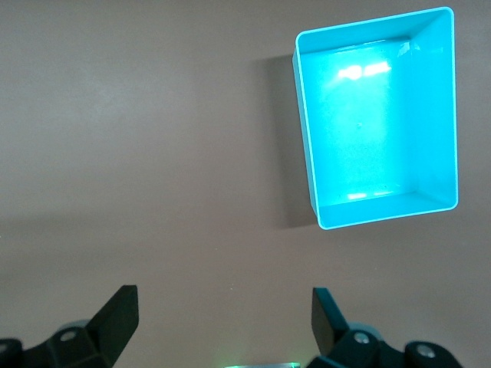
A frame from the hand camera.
| L/R offset from the gripper to the bin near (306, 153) (inches; count right as positive) | +4.9 |
| the bin above/below tool axis (wrist cam) (inches; positive means up) | +2.9 |
